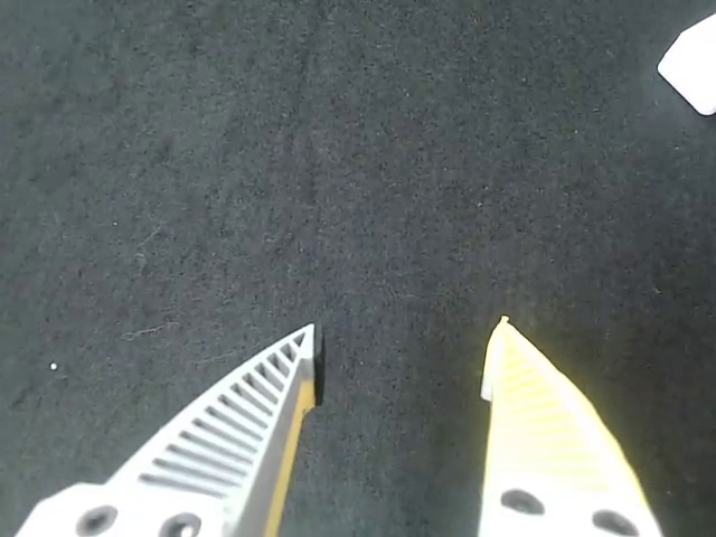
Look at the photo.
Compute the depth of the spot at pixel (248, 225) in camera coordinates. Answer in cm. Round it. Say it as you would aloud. Twenty centimetres.
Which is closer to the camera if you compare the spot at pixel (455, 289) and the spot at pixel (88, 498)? The spot at pixel (88, 498).
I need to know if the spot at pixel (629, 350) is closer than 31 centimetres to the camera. Yes.
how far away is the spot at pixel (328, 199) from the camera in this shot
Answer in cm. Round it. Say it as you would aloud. Twenty centimetres.
